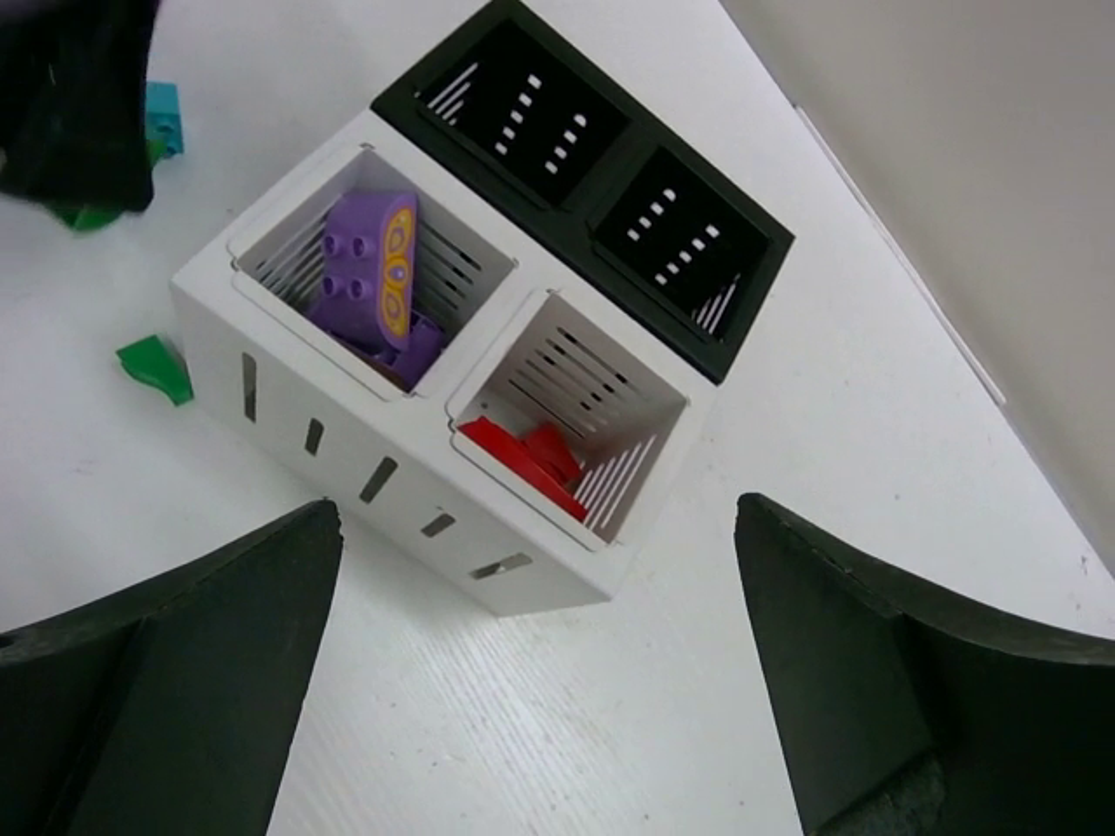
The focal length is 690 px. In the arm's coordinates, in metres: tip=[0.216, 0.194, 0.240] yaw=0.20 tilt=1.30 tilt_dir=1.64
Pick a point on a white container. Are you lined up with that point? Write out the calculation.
White container: pixel (418, 399)
Spot straight below the gripper: (369, 624)
Gap right in the picture ≈ -0.010 m (as if seen from straight overhead; perspective puts the point's pixel right of the landing spot)
Gap up in the picture ≈ 0.062 m
Picture right, in the arm's axes = (cos(yaw), sin(yaw)) = (cos(0.20), sin(0.20)) = (0.980, 0.199)
Picture up, in the arm's axes = (-sin(yaw), cos(yaw)) = (-0.199, 0.980)
Move = gap right × picture right + gap up × picture up = -0.010 × (0.980, 0.199) + 0.062 × (-0.199, 0.980) = (-0.022, 0.059) m
Goal = tip + move = (0.216, 0.194) + (-0.022, 0.059) = (0.194, 0.253) m
Length of the move = √((-0.022)² + 0.059²) = 0.063 m
Lined up (within 0.02 m)? 0.063 ≥ 0.02, so no
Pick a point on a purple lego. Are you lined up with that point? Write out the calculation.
Purple lego: pixel (371, 279)
Spot straight below the gripper: (369, 624)
Gap right in the picture ≈ -0.030 m
Gap up in the picture ≈ 0.114 m
Picture right, in the arm's axes = (cos(yaw), sin(yaw)) = (cos(0.20), sin(0.20)) = (0.980, 0.199)
Picture up, in the arm's axes = (-sin(yaw), cos(yaw)) = (-0.199, 0.980)
Move = gap right × picture right + gap up × picture up = -0.030 × (0.980, 0.199) + 0.114 × (-0.199, 0.980) = (-0.052, 0.106) m
Goal = tip + move = (0.216, 0.194) + (-0.052, 0.106) = (0.164, 0.300) m
Length of the move = √((-0.052)² + 0.106²) = 0.118 m
Lined up (within 0.02 m)? 0.118 ≥ 0.02, so no
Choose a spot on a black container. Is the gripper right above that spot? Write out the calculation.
Black container: pixel (593, 171)
Spot straight below the gripper: (369, 624)
Gap right in the picture ≈ 0.059 m
Gap up in the picture ≈ 0.184 m
Picture right, in the arm's axes = (cos(yaw), sin(yaw)) = (cos(0.20), sin(0.20)) = (0.980, 0.199)
Picture up, in the arm's axes = (-sin(yaw), cos(yaw)) = (-0.199, 0.980)
Move = gap right × picture right + gap up × picture up = 0.059 × (0.980, 0.199) + 0.184 × (-0.199, 0.980) = (0.021, 0.192) m
Goal = tip + move = (0.216, 0.194) + (0.021, 0.192) = (0.237, 0.386) m
Length of the move = √(0.021² + 0.192²) = 0.193 m
Lined up (within 0.02 m)? 0.193 ≥ 0.02, so no
